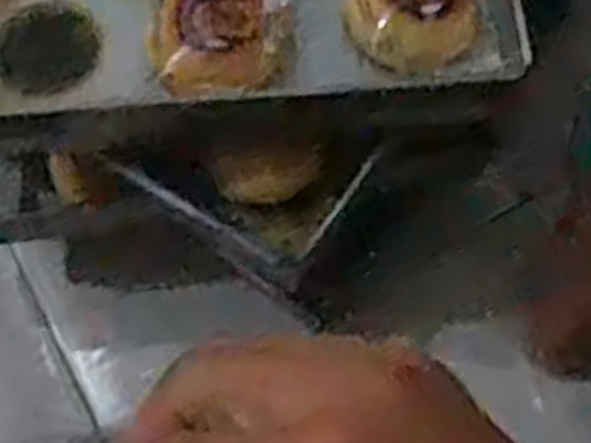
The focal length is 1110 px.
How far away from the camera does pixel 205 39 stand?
0.766 metres

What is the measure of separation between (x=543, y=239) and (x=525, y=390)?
125mm

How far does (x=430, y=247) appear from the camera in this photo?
0.907 m

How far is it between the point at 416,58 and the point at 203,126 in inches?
6.19

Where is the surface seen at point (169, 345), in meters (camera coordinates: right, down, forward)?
(-0.105, 0.103, 0.964)

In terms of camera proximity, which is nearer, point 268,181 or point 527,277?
point 268,181

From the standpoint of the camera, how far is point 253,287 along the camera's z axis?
0.942 meters

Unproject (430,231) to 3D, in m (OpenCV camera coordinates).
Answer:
(0.111, 0.008, 0.906)

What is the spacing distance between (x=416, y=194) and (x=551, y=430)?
22.1 cm

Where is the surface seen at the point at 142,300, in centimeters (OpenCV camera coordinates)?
(-12.9, 6.6, 96.6)

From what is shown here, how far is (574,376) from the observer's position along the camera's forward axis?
894 mm

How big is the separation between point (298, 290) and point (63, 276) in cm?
20.9

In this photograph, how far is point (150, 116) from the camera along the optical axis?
0.771 metres

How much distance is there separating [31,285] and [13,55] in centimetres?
24.3

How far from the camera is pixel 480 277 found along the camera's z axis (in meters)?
0.905

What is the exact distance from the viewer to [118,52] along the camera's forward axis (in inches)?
31.62

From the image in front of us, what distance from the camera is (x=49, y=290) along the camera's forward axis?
0.968 meters

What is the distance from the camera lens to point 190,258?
3.133ft

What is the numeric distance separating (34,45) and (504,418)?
1.549ft
